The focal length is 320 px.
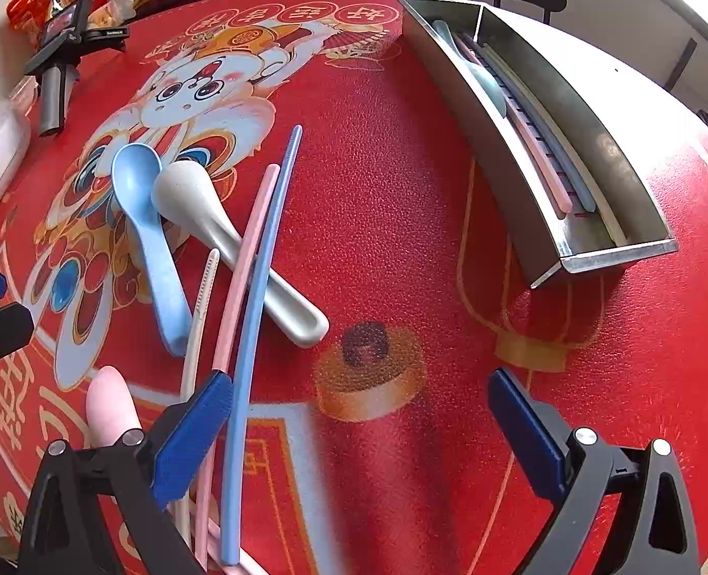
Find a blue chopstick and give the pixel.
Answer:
(259,313)

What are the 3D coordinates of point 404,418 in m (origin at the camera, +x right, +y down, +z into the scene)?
(0.021, 0.055, 0.123)

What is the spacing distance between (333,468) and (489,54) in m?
0.337

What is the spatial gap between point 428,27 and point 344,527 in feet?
1.000

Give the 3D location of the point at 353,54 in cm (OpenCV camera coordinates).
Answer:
(-0.1, -19.9, 21.9)

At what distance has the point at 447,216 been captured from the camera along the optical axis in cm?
15.6

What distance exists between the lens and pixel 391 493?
11.1 cm

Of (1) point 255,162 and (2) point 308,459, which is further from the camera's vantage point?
(1) point 255,162

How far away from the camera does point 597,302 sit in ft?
0.444

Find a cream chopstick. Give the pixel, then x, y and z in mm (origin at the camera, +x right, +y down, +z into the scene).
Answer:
(199, 318), at (-66, 14, 124)

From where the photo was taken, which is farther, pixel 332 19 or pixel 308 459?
pixel 332 19

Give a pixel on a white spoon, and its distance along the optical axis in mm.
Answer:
(231, 251), 143 mm

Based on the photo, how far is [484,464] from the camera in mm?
113

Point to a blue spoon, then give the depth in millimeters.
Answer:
(149, 225), 144 millimeters

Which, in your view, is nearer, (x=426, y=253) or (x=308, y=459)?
(x=308, y=459)

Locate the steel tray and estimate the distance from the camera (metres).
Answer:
(612,251), 0.101 metres

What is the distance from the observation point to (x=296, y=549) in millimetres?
102

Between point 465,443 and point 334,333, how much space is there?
0.075 meters

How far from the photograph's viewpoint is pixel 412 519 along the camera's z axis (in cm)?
10.6

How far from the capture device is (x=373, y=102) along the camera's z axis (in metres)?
0.191

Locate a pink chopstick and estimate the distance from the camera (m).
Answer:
(241,288), 0.130 m

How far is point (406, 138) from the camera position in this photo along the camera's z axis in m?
0.177

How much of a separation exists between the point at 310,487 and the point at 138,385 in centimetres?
9.9
